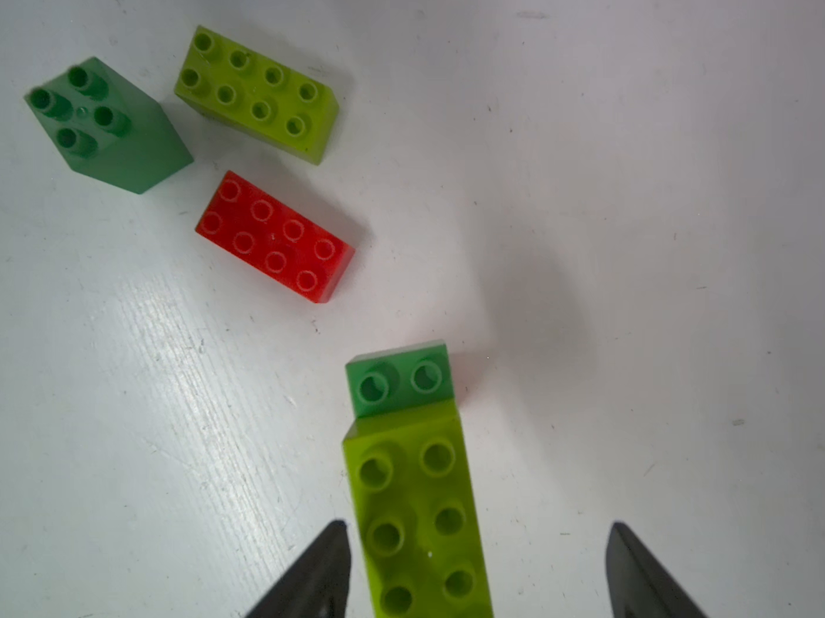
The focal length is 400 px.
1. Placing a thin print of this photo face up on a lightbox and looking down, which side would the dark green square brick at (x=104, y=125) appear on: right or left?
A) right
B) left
B)
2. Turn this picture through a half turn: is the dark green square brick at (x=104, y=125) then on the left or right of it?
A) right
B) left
A)
